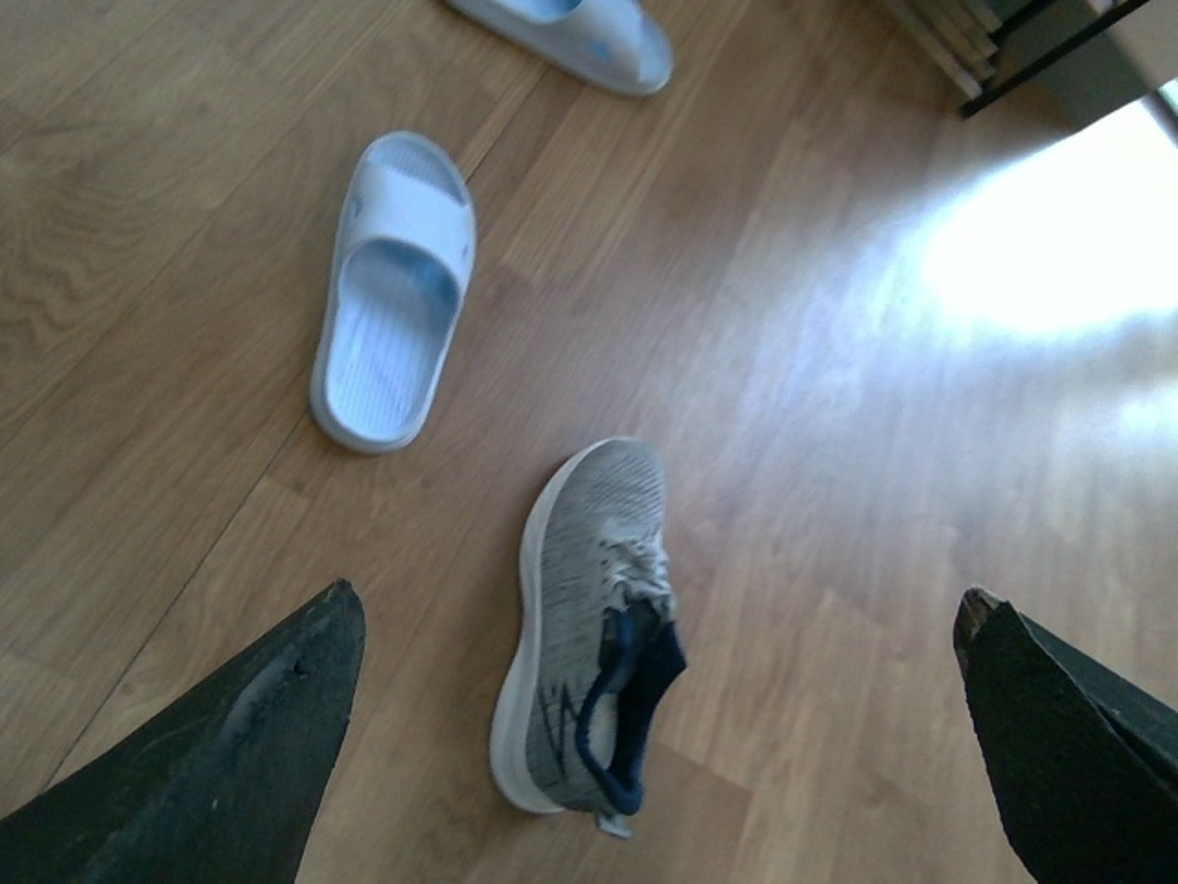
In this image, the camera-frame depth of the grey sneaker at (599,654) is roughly 0.447 m.
